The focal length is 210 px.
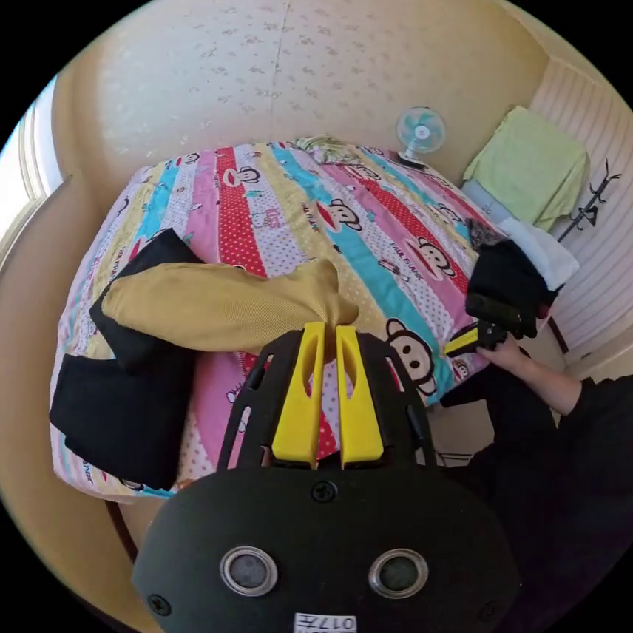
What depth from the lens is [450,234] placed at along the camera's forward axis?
800 millimetres

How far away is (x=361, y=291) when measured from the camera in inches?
21.46

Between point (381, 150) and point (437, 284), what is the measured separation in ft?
4.754

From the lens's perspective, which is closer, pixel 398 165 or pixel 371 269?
pixel 371 269

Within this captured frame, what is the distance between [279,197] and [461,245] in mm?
807

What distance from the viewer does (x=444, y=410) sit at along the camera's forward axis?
3.190ft

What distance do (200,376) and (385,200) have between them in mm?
989

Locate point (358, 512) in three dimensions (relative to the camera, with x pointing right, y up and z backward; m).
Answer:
(0.010, -0.050, -0.038)

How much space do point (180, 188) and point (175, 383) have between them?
96.7 centimetres

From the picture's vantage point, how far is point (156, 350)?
1.052 feet

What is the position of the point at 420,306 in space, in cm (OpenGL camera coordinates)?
(29.6, 3.2, -55.2)

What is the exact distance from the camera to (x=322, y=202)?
771 mm

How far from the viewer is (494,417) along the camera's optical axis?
51.5 cm

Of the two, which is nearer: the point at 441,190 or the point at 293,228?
the point at 293,228

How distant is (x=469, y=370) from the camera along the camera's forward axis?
468mm

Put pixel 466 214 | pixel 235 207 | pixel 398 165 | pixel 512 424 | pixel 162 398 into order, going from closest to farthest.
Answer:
pixel 162 398 < pixel 512 424 < pixel 235 207 < pixel 466 214 < pixel 398 165

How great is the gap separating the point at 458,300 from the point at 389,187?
74.8 cm

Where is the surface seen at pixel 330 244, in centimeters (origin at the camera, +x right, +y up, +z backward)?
(4.1, 22.8, -64.0)

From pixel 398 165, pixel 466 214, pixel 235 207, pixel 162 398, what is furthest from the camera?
pixel 398 165

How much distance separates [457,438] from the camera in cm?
88.3

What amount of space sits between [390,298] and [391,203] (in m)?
0.582

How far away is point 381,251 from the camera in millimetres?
669

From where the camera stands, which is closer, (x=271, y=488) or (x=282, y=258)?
(x=271, y=488)
